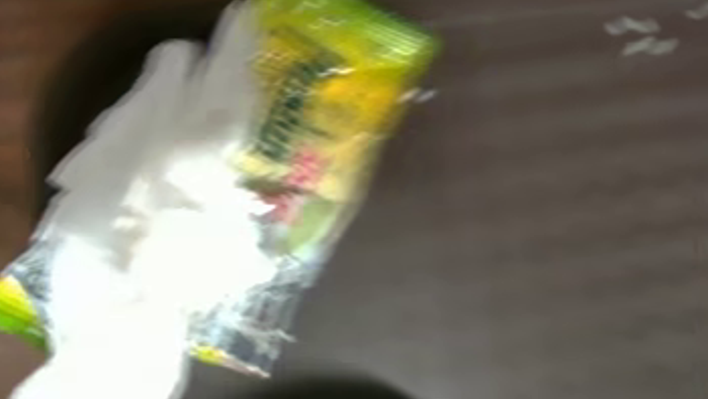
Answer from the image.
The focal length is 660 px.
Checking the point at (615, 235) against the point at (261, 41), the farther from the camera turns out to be the point at (615, 235).
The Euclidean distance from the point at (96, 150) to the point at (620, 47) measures 7.3 in.
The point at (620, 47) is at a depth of 9.7 in.
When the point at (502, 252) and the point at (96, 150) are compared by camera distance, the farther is the point at (502, 252).
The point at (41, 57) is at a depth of 8.5 in.
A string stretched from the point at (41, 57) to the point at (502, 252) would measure 6.8 in.
